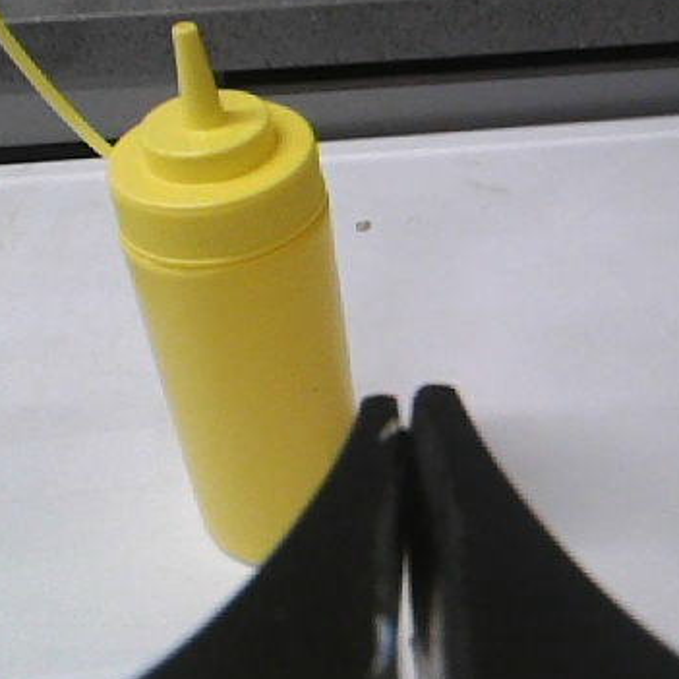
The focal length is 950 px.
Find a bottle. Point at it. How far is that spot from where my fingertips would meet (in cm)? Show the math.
Where the fingertips would meet: pixel (432, 463), depth ≈ 11.7 cm
Bottle: pixel (213, 177), depth ≈ 26.3 cm
Forward = object depth − fingertip depth = 26.3 − 11.7 = 14.6 cm
Right of the fingertips ≈ -5.7 cm
Down from the fingertips ≈ -3.9 cm
Total distance = √(forward² + right² + down²) = √(14.6² + (-5.7)² + (-3.9)²) = 16.2 cm
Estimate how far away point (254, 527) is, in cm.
33.5
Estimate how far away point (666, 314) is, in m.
0.45
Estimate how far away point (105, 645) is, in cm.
32.9
